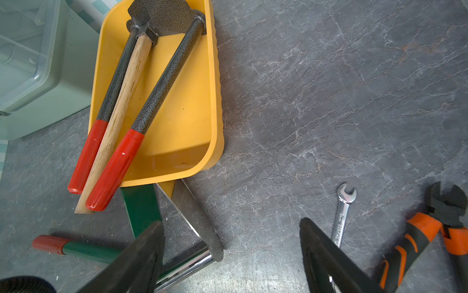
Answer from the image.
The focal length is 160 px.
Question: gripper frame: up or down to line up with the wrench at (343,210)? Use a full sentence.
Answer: To aim directly at the wrench at (343,210), the end effector must shift, in its own frame, down.

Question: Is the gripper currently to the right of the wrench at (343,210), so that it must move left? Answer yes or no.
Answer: no

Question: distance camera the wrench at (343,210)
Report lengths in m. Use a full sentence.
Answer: The wrench at (343,210) is at a depth of 0.206 m.

